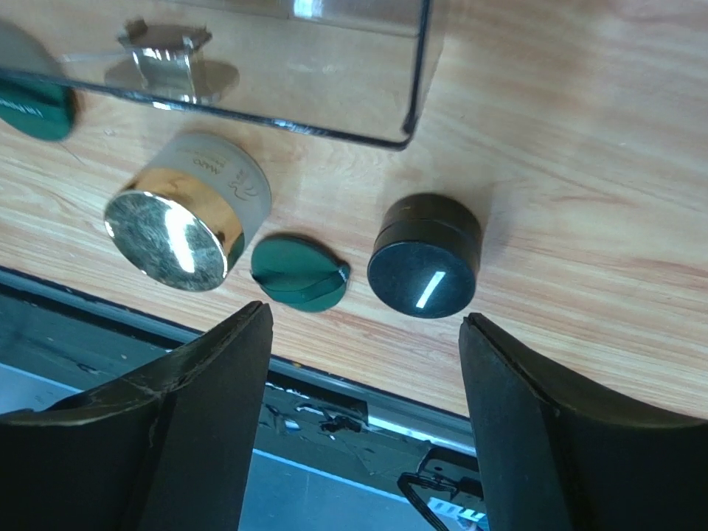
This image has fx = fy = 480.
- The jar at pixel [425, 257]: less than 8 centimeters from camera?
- No.
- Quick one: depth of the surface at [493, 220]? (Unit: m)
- 0.203 meters.
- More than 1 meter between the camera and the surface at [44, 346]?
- No.
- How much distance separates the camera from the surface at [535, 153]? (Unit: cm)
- 17.7 centimeters.
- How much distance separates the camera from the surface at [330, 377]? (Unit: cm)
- 33.2 centimeters.
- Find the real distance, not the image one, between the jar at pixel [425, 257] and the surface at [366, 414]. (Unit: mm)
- 199 millimeters.
